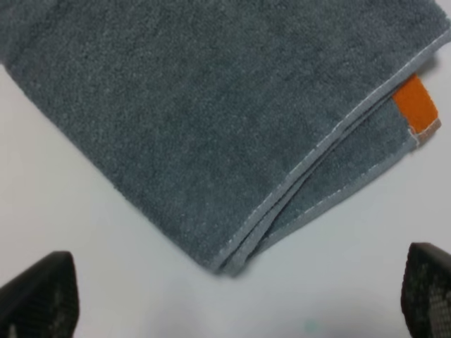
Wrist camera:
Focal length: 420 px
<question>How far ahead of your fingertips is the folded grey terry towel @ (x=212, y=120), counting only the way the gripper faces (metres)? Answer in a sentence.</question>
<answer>The axial distance from the jaws to the folded grey terry towel @ (x=212, y=120) is 0.12 metres.</answer>
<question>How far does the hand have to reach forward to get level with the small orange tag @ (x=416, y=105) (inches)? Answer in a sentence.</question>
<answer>Along the tool axis, the small orange tag @ (x=416, y=105) sits beyond the tool tip by 5 inches.</answer>
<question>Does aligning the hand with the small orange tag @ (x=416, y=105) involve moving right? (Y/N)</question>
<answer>Y</answer>
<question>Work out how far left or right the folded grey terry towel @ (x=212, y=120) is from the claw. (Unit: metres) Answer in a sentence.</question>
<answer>The lateral move that lines the hand up with the folded grey terry towel @ (x=212, y=120) is 0.01 metres to the left.</answer>
